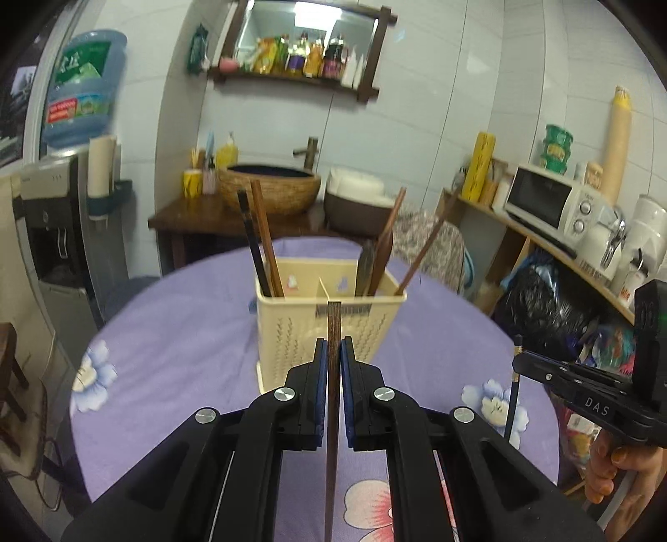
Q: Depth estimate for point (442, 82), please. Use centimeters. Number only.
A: 93.6
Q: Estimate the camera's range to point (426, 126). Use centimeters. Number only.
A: 106.8
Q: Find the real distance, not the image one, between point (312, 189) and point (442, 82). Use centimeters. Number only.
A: 95.8
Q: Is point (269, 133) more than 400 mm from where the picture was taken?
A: Yes.
